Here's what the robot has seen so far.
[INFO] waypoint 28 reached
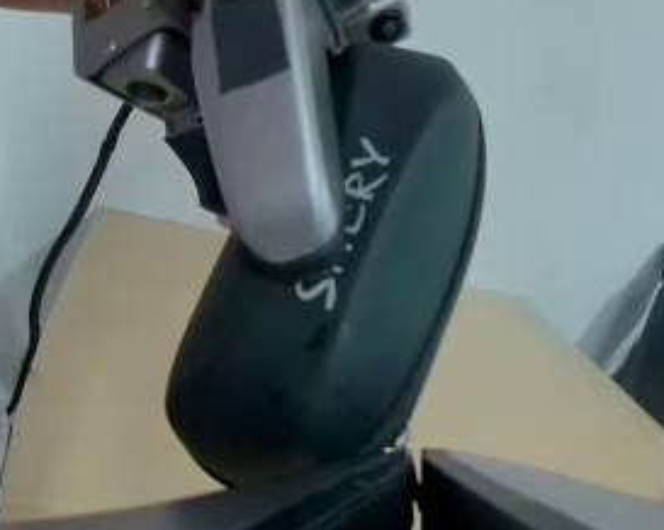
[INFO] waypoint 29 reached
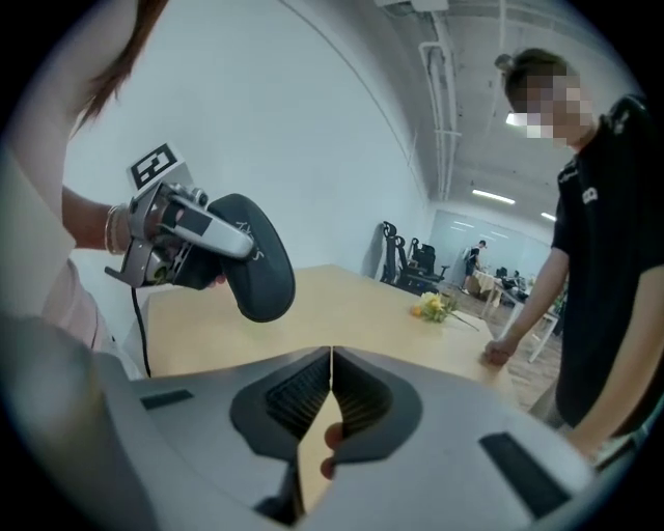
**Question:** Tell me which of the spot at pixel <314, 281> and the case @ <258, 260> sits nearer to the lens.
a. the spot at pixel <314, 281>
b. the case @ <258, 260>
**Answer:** b

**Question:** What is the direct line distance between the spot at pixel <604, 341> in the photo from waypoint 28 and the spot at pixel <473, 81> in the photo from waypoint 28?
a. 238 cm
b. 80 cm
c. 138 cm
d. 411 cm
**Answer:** c

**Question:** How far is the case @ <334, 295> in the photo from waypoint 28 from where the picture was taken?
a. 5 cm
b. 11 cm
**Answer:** b

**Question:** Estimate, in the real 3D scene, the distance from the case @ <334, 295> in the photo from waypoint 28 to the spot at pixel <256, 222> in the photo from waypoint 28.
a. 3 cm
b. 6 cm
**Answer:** a

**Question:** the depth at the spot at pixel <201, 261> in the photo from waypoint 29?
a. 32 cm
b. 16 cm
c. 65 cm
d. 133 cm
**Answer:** b

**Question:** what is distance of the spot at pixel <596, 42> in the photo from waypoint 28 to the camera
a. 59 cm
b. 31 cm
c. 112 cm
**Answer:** a

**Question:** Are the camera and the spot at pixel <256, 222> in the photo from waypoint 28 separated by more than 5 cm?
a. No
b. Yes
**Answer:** b

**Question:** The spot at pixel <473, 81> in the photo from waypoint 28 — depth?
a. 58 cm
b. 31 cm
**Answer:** a

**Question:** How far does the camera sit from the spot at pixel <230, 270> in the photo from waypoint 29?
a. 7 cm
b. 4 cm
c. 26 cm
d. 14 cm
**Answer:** d

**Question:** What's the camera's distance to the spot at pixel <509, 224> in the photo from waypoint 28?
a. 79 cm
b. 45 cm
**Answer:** a

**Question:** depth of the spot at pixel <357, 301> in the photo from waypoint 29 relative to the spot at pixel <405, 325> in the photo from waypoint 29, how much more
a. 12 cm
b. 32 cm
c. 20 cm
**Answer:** a

